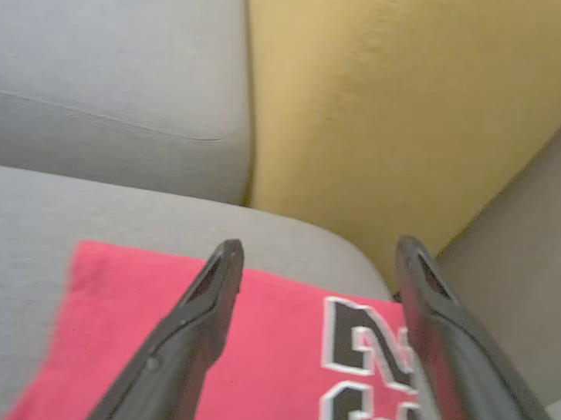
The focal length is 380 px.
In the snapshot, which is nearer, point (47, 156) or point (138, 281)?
point (138, 281)

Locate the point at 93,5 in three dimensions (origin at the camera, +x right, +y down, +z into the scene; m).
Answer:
(-0.262, -0.290, 0.559)

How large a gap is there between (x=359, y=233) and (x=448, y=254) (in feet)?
0.562

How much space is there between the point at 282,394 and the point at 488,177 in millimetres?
388

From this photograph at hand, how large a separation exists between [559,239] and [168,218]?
1.437 ft

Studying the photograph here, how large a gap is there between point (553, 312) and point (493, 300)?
81 mm

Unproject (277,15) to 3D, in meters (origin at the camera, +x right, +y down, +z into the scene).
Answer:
(-0.004, -0.317, 0.627)

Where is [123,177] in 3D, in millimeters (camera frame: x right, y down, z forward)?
(-182, -38, 462)

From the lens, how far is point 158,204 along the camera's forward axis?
34.6cm

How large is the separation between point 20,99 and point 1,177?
0.493ft

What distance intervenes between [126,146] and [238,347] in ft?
1.081

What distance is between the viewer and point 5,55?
43.3 cm

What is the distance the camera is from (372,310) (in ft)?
0.753

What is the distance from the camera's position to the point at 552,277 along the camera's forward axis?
16.73 inches

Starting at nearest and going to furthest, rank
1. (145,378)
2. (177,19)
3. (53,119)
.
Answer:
(145,378), (53,119), (177,19)

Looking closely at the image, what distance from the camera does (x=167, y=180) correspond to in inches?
18.82

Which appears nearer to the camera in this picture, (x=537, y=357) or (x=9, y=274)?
(x=9, y=274)

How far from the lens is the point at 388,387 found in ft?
0.658

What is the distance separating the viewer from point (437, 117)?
0.383m

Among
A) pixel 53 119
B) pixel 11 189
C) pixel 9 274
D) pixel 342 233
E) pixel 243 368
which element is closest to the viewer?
pixel 243 368

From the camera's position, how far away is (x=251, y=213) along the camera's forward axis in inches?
15.12

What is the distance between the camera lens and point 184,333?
0.250 feet

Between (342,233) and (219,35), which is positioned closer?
(342,233)
